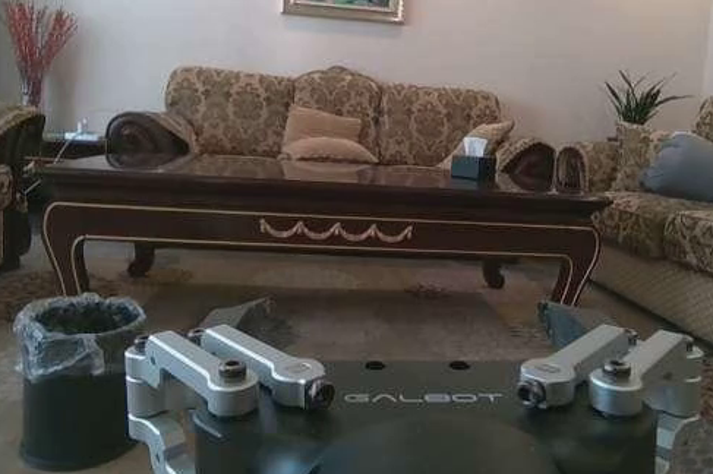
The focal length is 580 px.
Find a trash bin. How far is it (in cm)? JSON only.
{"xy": [76, 375], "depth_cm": 104.8}
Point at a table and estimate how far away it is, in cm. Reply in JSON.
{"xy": [325, 215], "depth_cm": 171.9}
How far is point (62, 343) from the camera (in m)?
1.05
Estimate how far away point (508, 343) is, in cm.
190.0
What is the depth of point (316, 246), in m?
1.73
